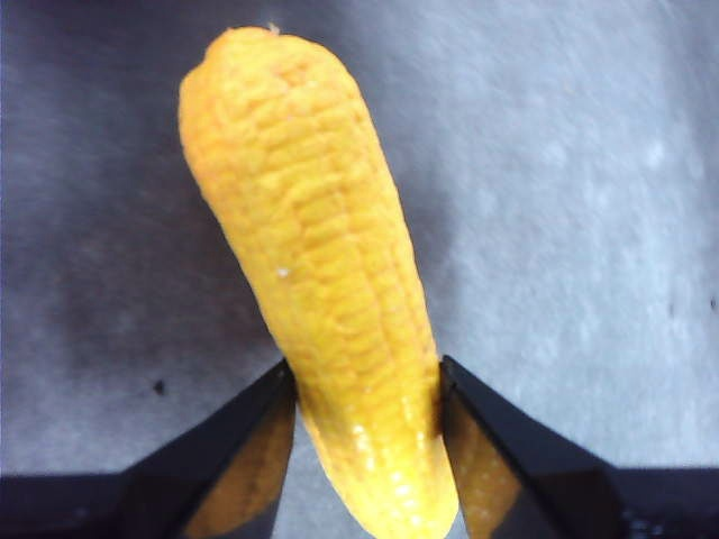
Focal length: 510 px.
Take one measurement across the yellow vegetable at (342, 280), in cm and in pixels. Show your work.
Real span ≈ 3.8 cm
Edge pixels: (263, 316), (413, 249)
Span in pixels = √((413 − 263)² + (316 − 249)²) = 164 px
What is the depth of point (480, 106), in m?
0.179
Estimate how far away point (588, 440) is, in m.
0.105
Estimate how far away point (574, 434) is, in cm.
11.0
